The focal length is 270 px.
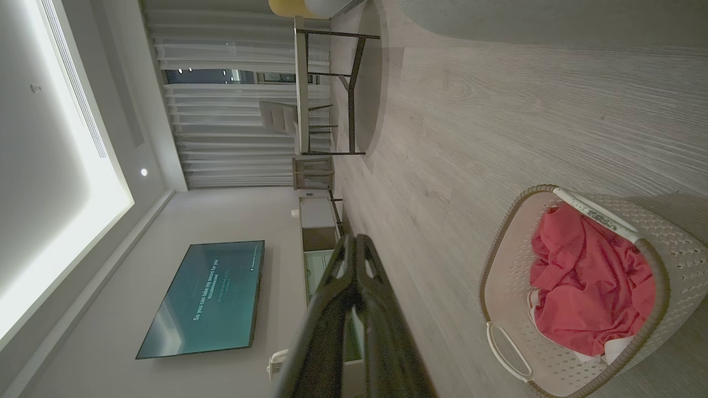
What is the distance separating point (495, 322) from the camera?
19.58 inches

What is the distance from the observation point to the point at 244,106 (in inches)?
152.72

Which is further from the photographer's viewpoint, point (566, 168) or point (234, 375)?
point (234, 375)

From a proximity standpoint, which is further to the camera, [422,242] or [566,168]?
[422,242]

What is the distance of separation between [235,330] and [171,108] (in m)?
3.236

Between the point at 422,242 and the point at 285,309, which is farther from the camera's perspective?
the point at 285,309

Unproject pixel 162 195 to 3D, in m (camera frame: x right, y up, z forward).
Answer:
(-2.842, 0.031, 4.046)

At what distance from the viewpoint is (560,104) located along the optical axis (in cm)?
49.3

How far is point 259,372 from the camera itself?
1.935 metres

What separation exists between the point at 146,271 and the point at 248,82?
8.672 ft

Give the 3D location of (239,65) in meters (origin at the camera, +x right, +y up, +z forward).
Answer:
(-1.529, 1.793, 3.670)

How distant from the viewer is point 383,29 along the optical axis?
144.1 cm

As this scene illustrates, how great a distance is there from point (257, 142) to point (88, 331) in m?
2.824

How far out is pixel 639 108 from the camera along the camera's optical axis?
14.71 inches

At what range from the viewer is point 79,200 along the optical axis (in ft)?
8.935

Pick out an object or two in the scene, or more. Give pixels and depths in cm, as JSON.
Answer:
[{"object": "table", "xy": [301, 82], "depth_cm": 162.7}]

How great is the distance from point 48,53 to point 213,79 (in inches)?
63.33

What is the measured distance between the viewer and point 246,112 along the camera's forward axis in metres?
3.913
